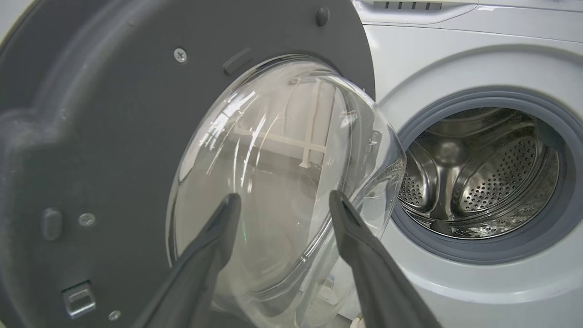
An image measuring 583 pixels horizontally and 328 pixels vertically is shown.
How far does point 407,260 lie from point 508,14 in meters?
0.47

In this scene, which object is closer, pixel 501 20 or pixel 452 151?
pixel 501 20

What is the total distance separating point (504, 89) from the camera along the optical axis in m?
0.33

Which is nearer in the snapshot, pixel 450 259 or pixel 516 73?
pixel 516 73

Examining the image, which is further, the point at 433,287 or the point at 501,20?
the point at 433,287

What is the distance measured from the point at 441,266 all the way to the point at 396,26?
471 mm

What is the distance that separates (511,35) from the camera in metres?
0.31

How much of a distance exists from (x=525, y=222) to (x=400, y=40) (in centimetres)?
39.3

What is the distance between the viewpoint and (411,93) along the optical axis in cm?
39.1

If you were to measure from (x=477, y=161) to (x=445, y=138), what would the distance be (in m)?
0.09

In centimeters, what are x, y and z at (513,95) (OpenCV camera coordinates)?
(34.4, -9.8, 33.0)

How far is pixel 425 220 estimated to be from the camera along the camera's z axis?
46.8cm

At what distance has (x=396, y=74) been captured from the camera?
15.16 inches

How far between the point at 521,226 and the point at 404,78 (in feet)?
1.12

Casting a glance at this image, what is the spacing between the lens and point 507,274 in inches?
15.67

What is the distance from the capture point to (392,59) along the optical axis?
1.261ft

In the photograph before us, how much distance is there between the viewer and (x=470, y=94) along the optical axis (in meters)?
0.35

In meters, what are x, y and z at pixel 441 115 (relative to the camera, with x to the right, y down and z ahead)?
(0.260, -0.074, 0.382)

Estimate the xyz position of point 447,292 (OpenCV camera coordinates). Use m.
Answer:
(0.321, 0.273, 0.445)

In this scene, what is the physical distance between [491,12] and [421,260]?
45.8 cm

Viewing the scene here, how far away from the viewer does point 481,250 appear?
41.0 cm
